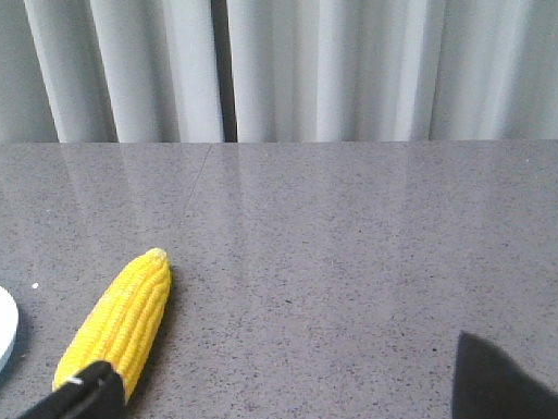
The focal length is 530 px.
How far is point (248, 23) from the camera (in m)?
0.686
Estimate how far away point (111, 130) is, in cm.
80.2
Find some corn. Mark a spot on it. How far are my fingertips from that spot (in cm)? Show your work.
Where the fingertips would meet: pixel (295, 395), depth ≈ 11.7 cm
Corn: pixel (116, 334), depth ≈ 36.5 cm
Forward = object depth − fingertip depth = 36.5 − 11.7 = 24.8 cm
Right of the fingertips ≈ -11.5 cm
Down from the fingertips ≈ 2.6 cm
Distance = √(forward² + right² + down²) = √(24.8² + (-11.5)² + 2.6²) = 27.5 cm
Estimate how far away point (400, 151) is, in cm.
72.3
